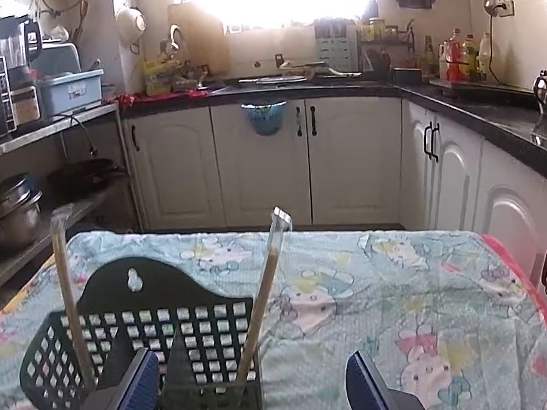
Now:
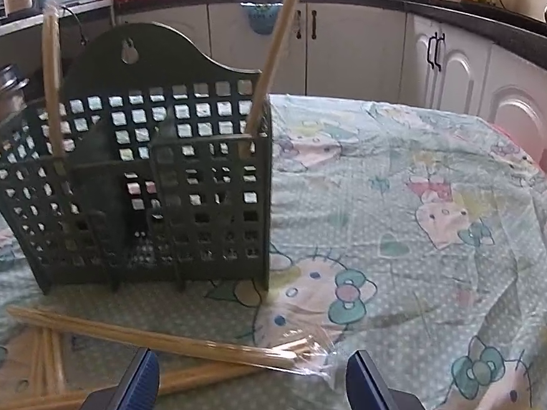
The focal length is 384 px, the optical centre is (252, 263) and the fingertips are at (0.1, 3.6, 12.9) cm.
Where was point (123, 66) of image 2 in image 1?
[130, 292]
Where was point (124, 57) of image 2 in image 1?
[131, 285]
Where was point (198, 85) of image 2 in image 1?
[198, 308]
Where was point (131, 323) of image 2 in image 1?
out of view
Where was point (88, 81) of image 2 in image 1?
[102, 300]
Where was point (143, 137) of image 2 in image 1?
[156, 346]
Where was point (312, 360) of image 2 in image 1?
out of view
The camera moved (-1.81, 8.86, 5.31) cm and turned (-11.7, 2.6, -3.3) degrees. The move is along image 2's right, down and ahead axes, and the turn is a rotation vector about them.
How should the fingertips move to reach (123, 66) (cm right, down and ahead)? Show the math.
Same point in image 1: (130, 292)
Lens distortion: too large to triangulate
Depth by eye ≈ 21.6 cm
Right of the camera ≈ -8.4 cm
Down from the camera ≈ -12.8 cm
From the fingertips = (right, down, depth) - fingertips = (-8.4, -12.8, 21.6) - (0.1, 3.6, 12.9) = (-8.5, -16.4, 8.7) cm
If I closed now, would that point be between the fingertips? no
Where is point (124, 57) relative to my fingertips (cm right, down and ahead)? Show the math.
Same point in image 1: (131, 285)
Lens distortion: too large to triangulate
Depth by eye ≈ 21.2 cm
Right of the camera ≈ -8.3 cm
Down from the camera ≈ -13.3 cm
From the fingertips = (right, down, depth) - fingertips = (-8.3, -13.3, 21.2) - (0.1, 3.6, 12.9) = (-8.4, -16.9, 8.3) cm
If I closed now, would that point be between the fingertips? no
